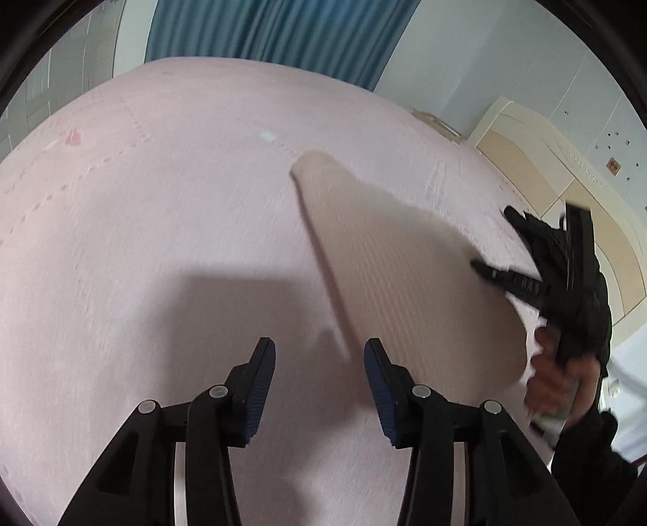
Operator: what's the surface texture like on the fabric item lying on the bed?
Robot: it has fine ribbed lines running along it.
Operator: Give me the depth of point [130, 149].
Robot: 24.2 cm.
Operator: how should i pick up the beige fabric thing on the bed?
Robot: pinch a raised fold or edge of the fabric and lift it gently so it doesn't snag.
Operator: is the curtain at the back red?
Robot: no, it's blue.
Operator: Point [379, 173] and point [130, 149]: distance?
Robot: 41.3 cm.
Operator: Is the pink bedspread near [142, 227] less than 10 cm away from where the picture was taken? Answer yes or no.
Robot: No.
